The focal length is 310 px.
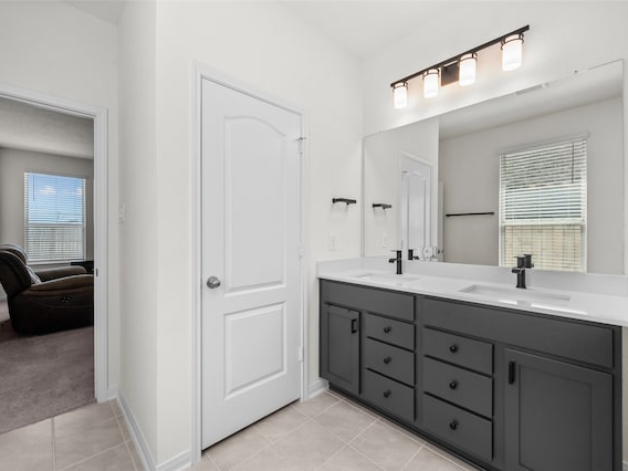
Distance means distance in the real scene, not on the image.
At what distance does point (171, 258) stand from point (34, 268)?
5.87 metres

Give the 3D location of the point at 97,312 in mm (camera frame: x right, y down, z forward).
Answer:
(-1559, 553, 2201)

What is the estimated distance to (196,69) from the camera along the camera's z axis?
1.62 meters

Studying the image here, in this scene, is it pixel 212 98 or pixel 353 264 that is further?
pixel 353 264

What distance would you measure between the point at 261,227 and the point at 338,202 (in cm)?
77

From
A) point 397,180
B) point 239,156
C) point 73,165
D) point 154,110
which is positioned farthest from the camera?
point 73,165

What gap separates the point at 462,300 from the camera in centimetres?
155

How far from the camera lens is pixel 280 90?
205cm

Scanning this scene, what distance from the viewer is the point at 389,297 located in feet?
6.14

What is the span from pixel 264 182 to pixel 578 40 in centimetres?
188

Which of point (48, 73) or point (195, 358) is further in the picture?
point (48, 73)

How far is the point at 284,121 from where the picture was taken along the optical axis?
2.07 meters

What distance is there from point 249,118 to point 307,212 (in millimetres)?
735

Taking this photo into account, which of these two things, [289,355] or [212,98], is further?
[289,355]

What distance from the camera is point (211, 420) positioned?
1703 millimetres

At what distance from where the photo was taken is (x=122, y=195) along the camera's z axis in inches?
83.8

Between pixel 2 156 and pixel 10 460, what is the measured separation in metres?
5.56

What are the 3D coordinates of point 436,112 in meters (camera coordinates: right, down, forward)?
(0.88, -0.89, 2.22)

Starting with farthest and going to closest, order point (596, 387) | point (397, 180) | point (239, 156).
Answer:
1. point (397, 180)
2. point (239, 156)
3. point (596, 387)

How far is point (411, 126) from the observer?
235 cm

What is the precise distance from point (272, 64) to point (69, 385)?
2.86 m

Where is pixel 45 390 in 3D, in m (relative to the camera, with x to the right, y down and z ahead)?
(-2.04, 1.18, 2.32)

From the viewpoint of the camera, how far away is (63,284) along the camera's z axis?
3579mm
